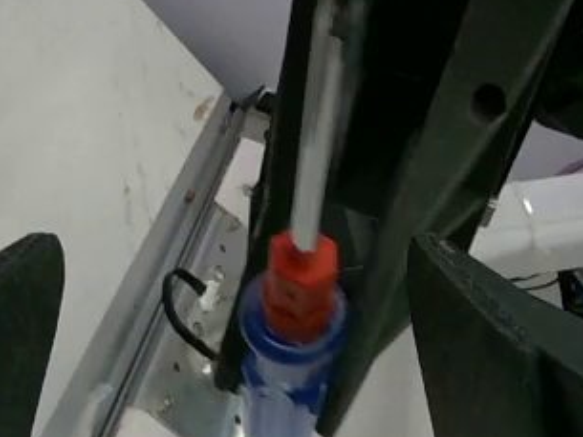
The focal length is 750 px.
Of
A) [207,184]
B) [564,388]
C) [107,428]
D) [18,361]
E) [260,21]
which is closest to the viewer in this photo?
[564,388]

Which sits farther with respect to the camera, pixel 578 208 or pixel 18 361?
pixel 578 208

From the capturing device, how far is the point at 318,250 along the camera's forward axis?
172 millimetres

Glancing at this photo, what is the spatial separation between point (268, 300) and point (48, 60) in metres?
0.43

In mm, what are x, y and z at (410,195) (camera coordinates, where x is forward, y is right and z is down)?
(167, 26, -5)

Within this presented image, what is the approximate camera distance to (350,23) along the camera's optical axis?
0.541 feet

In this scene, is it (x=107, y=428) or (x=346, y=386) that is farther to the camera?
(x=107, y=428)

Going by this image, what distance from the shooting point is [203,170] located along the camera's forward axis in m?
0.64

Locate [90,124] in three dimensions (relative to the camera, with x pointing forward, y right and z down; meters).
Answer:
(0.543, -0.148, -0.069)

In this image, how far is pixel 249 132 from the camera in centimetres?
70.7

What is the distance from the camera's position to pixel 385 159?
0.19 m

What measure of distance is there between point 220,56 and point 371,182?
0.56 metres

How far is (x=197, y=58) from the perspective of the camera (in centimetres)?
73.4

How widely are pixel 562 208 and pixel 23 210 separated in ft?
1.09

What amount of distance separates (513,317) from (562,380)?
2.2cm

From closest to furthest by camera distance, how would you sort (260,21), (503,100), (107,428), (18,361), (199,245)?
(18,361) < (503,100) < (107,428) < (199,245) < (260,21)

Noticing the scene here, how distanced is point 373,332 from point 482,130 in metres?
0.05

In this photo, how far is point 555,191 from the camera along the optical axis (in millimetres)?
466

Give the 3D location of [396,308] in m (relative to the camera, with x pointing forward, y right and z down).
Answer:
(0.177, 0.024, 0.021)

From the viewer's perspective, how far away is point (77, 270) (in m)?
0.48

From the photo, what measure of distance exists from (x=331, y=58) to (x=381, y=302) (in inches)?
2.19

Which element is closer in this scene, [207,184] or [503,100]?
[503,100]

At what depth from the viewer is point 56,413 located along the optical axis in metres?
0.42
